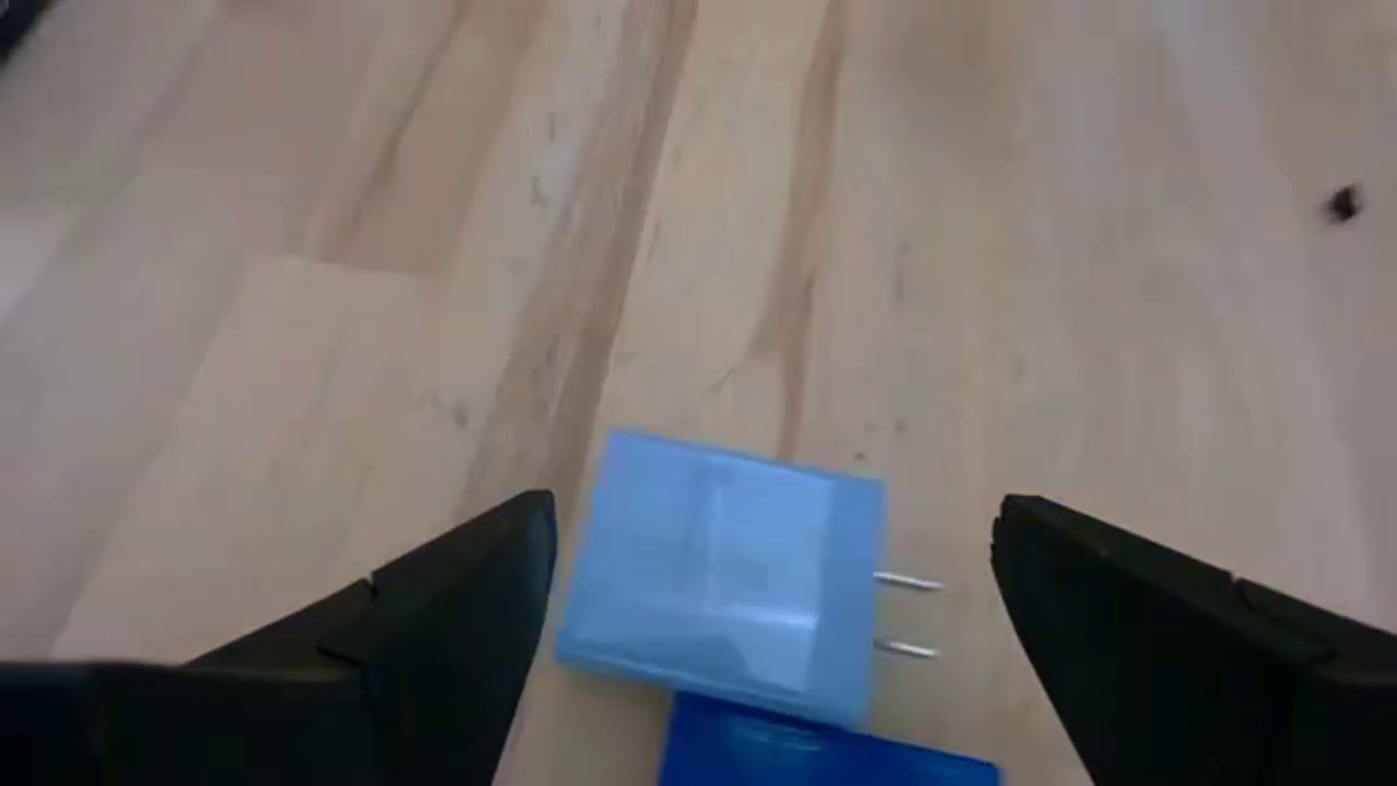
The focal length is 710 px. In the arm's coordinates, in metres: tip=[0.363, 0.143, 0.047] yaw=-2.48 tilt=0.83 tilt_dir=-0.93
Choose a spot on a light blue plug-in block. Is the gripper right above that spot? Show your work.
Light blue plug-in block: at (732, 573)
Going straight down, the gripper lands at: (758, 547)
Error right in the picture ≈ -0.005 m
Error up in the picture ≈ -0.005 m
Picture right, in the arm's axes = (cos(yaw), sin(yaw)) = (cos(-2.48), sin(-2.48)) = (-0.789, -0.614)
Picture up, in the arm's axes = (-sin(yaw), cos(yaw)) = (0.614, -0.789)
Move = error right × picture right + error up × picture up = -0.005 × (-0.789, -0.614) + (-0.005) × (0.614, -0.789) = (0.001, 0.007) m
Target = tip + move = (0.363, 0.143) + (0.001, 0.007) = (0.364, 0.150) m
Length of the move = √(0.001² + 0.007²) = 0.007 m
Lined up (within 0.02 m)? 0.007 < 0.02, so yes
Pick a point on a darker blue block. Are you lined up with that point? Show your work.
Darker blue block: at (830, 747)
Going straight down, the gripper lands at: (758, 547)
Error right in the picture ≈ 0.013 m
Error up in the picture ≈ -0.032 m
Picture right, in the arm's axes = (cos(yaw), sin(yaw)) = (cos(-2.48), sin(-2.48)) = (-0.789, -0.614)
Picture up, in the arm's axes = (-sin(yaw), cos(yaw)) = (0.614, -0.789)
Move = error right × picture right + error up × picture up = 0.013 × (-0.789, -0.614) + (-0.032) × (0.614, -0.789) = (-0.030, 0.017) m
Target = tip + move = (0.363, 0.143) + (-0.030, 0.017) = (0.333, 0.160) m
Length of the move = √((-0.030)² + 0.017²) = 0.034 m
Lined up (within 0.02 m)? 0.034 ≥ 0.02, so no
